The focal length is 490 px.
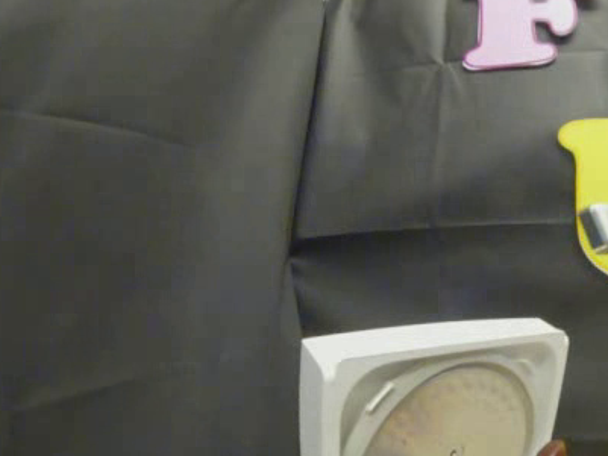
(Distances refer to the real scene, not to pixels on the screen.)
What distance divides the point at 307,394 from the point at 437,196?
628mm

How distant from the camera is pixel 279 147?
3.064 ft

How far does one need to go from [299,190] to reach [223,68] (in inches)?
12.53

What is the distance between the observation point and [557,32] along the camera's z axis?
798mm

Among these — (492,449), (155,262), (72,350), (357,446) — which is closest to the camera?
(357,446)

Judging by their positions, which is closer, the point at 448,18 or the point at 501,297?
the point at 501,297

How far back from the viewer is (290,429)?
0.795 meters

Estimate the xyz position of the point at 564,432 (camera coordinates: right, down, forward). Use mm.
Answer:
(412, 369, 625)

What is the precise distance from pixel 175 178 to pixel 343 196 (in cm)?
32.1

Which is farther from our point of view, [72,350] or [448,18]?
[448,18]

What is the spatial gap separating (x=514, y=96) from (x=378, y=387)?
73.2 cm

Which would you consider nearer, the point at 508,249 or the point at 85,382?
the point at 85,382

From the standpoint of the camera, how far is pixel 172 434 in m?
0.642

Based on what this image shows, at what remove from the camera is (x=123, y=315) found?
0.648 m

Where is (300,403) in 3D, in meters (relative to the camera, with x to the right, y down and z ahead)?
(-0.006, 0.115, 0.269)

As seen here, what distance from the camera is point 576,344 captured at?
25.47 inches

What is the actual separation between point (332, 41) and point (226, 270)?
0.624 meters

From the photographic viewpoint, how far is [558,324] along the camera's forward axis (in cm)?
66.9

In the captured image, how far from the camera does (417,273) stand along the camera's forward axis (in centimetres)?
80.6

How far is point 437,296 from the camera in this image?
0.780 meters

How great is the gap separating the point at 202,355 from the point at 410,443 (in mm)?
491

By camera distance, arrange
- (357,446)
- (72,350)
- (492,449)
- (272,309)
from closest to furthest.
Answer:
(357,446), (492,449), (72,350), (272,309)

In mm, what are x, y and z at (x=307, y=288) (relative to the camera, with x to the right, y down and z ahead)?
(6, 127, 902)
